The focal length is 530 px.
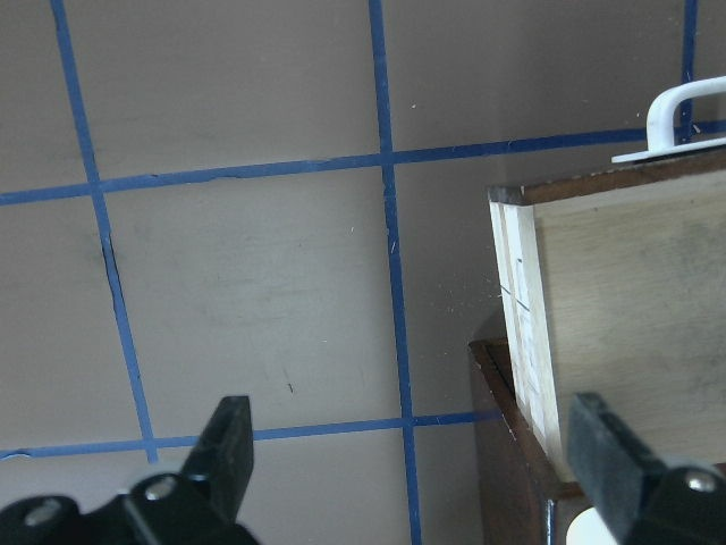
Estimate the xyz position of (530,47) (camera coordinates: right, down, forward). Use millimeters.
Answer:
(121, -171, 404)

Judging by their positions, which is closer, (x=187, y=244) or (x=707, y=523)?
(x=707, y=523)

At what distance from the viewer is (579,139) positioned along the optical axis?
42.0cm

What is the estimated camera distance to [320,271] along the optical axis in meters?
0.443

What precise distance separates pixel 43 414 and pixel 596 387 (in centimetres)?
46.0

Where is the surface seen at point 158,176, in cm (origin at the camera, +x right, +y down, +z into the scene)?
(-17.1, -7.6, 42.4)

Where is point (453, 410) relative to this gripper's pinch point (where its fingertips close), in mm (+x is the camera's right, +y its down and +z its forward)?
(61, 85, 314)

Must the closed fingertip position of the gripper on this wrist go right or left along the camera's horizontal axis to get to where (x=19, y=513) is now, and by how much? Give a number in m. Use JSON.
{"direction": "left", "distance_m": 0.072}

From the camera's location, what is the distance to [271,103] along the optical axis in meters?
0.412

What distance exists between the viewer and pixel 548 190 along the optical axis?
24.5 centimetres

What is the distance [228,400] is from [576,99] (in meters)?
0.376

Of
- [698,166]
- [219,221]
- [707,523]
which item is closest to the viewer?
[707,523]

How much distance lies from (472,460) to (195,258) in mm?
304

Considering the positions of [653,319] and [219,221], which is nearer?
[653,319]

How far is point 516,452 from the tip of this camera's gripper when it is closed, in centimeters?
18.7

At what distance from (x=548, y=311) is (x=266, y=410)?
268 mm

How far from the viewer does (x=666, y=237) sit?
32.1 centimetres

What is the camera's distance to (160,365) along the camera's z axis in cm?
46.2

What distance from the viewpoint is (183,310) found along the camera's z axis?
450 mm

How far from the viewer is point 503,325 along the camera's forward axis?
45.5 centimetres

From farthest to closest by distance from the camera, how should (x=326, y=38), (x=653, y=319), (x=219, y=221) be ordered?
(x=219, y=221) → (x=326, y=38) → (x=653, y=319)

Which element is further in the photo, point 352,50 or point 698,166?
point 352,50

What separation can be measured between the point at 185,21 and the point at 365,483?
0.417 meters

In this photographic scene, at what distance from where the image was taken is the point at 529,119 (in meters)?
0.417

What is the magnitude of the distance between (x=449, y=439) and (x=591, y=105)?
1.009ft

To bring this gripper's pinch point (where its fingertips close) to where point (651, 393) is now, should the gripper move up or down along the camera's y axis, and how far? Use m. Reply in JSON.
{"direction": "down", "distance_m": 0.039}

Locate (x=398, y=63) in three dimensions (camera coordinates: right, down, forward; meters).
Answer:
(0.020, -0.160, 0.406)
